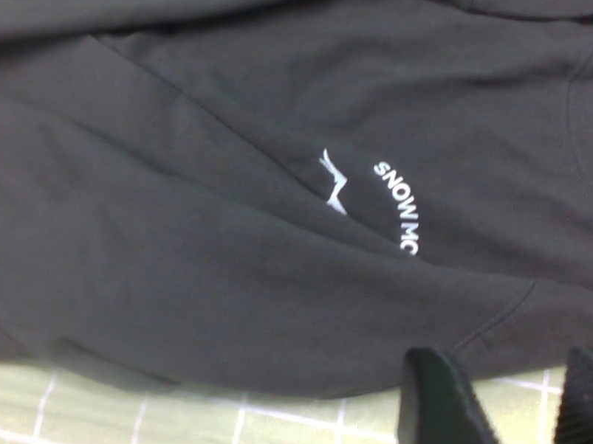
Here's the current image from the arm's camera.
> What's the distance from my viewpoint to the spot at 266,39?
Around 39.7 centimeters.
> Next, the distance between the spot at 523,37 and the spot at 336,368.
That's roughly 22.3 centimeters.
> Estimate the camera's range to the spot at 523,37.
Estimated at 40.0 centimeters.
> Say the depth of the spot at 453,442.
It's roughly 8.7 centimeters from the lens.
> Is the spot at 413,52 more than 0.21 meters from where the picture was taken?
yes
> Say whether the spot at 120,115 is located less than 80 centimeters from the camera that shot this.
yes
